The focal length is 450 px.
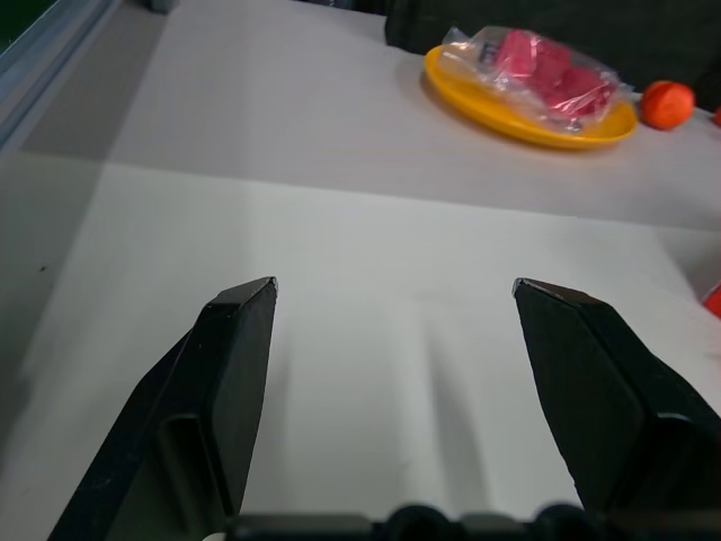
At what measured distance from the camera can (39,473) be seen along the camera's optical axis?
0.405 ft

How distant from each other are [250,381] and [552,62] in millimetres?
392

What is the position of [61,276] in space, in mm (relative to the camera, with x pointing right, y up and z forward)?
(-117, -2, 171)

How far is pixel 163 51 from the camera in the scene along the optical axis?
330 mm

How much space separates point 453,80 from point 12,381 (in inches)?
13.76

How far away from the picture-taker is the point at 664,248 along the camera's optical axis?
270mm

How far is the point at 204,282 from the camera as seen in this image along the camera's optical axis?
18.5cm

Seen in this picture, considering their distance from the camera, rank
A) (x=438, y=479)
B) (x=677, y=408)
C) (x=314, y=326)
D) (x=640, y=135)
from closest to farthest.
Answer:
(x=677, y=408), (x=438, y=479), (x=314, y=326), (x=640, y=135)

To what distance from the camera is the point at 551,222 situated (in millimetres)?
269

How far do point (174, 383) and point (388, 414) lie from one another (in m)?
0.107

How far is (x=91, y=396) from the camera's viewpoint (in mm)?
142

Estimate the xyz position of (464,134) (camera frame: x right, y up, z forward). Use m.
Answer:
(0.078, 0.103, 0.332)

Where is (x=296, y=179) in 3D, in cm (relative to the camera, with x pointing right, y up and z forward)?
(-3.6, 5.2, 25.0)

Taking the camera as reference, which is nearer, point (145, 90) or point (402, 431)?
point (402, 431)

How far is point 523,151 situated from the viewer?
33.4cm

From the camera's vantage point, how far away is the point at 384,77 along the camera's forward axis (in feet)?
1.230

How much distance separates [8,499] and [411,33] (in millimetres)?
437

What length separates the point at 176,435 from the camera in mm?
60

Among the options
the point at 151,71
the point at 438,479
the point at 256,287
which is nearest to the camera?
the point at 256,287

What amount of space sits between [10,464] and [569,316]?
0.496ft

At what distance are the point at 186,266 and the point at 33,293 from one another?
0.182ft

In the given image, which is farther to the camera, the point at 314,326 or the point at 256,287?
the point at 314,326

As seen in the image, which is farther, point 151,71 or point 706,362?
point 151,71
